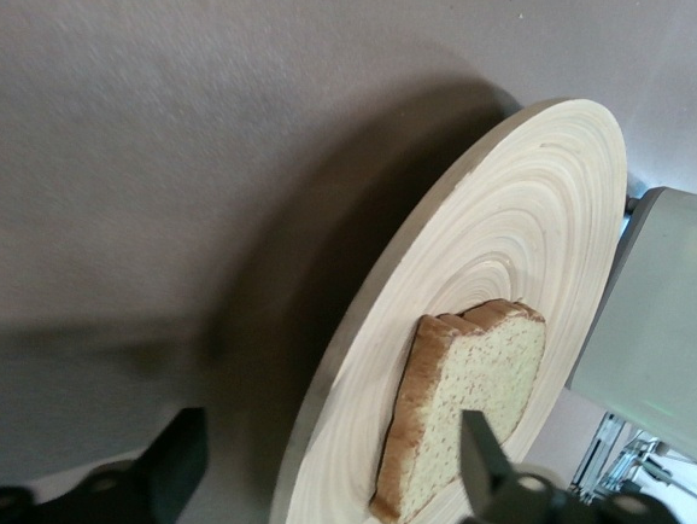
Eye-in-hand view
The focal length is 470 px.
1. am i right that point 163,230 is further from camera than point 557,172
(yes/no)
No
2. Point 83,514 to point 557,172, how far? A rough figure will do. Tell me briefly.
About 24cm, straight-line.
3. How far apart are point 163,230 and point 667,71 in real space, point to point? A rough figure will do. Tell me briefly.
47cm
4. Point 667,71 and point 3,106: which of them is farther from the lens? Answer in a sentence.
I'd go with point 667,71.
